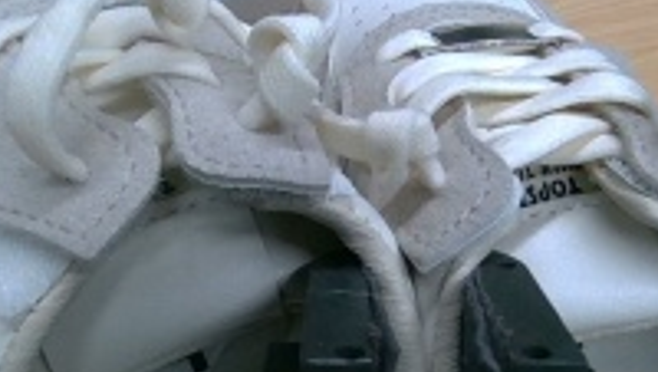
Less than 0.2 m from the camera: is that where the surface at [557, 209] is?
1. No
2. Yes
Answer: 2
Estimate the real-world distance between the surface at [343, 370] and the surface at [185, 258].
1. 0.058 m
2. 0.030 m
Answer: 2
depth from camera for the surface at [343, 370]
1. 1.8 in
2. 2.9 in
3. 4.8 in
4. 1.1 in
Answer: 2
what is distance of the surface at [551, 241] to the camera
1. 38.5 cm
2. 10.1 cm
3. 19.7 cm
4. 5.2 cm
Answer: 2
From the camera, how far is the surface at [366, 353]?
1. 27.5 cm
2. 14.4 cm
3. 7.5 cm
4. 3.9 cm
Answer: 3
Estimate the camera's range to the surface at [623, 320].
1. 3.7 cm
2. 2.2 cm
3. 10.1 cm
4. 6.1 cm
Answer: 3
